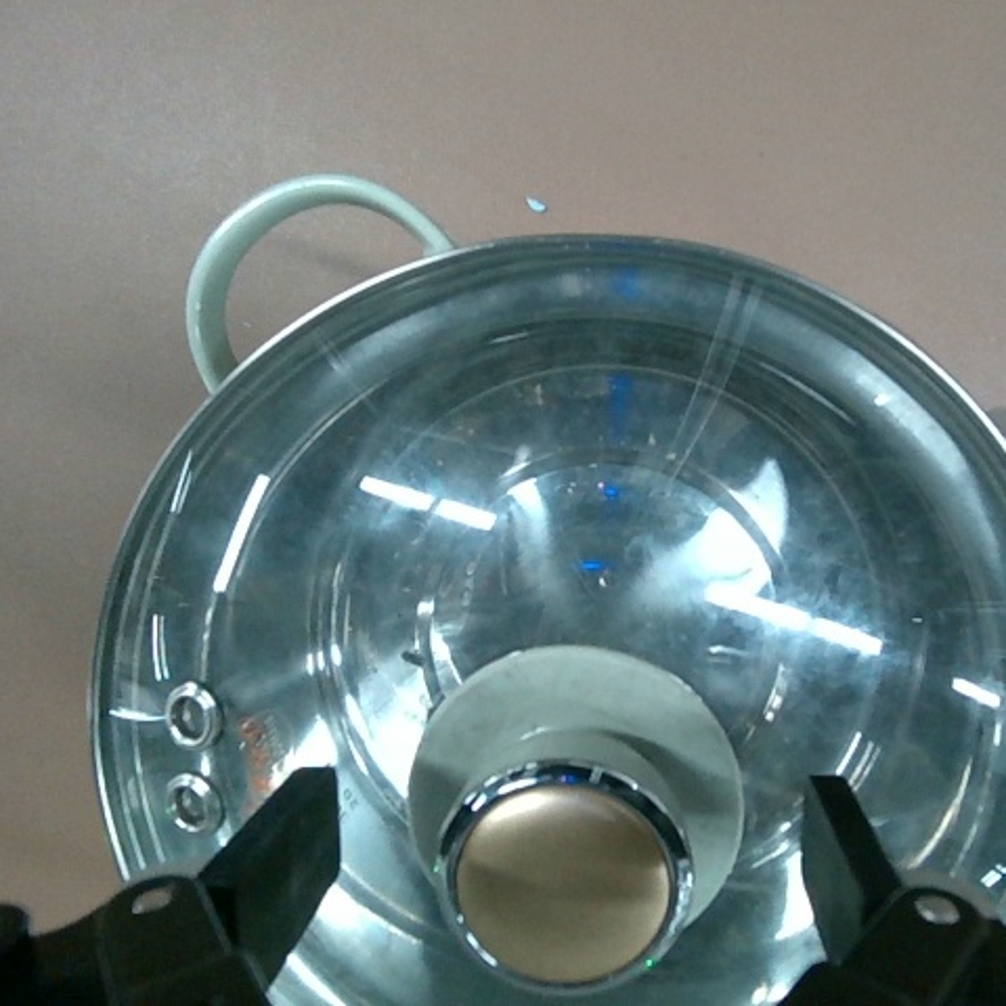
- Seen from the camera, which is farther off, the copper-coloured knob at [569, 877] or the pale loop handle at [256, 216]?
- The pale loop handle
- What would you say the width of the copper-coloured knob at [569, 877] is?
- Approximately 1.4 inches
- In the actual world, the pale loop handle at [256, 216] is how far from the lid at [575, 504]?
- Approximately 4.0 inches
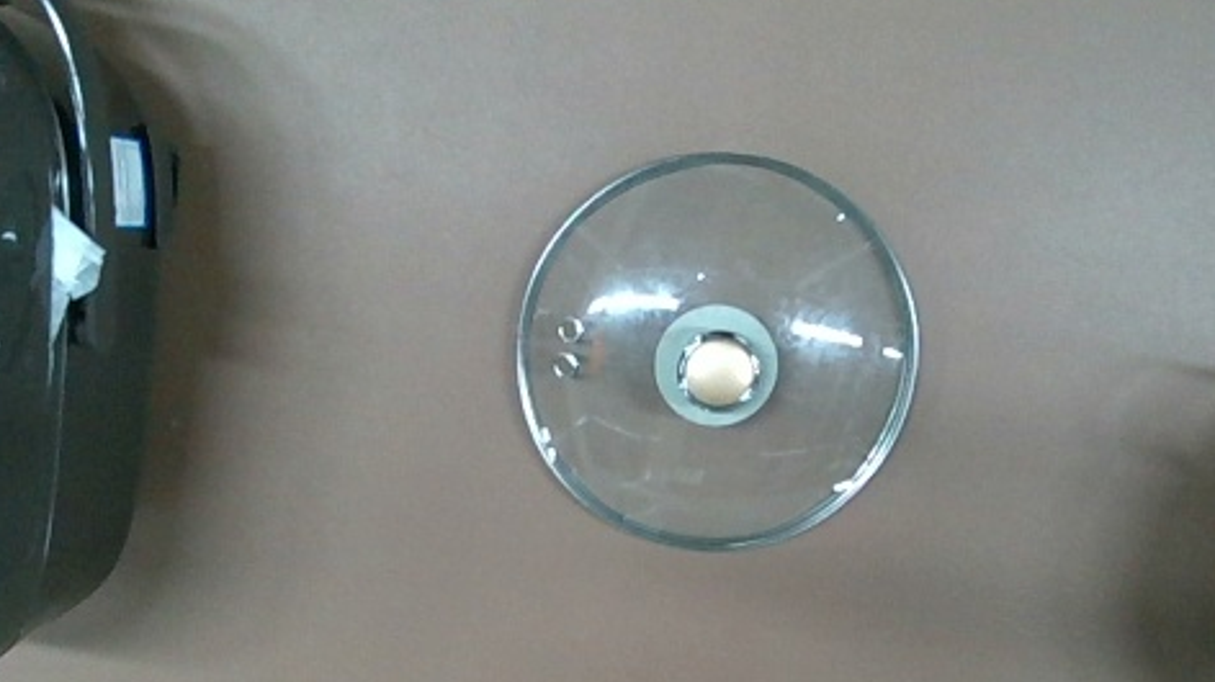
- What would you say the width of the lid at [714, 348] is?
- Approximately 9.5 inches
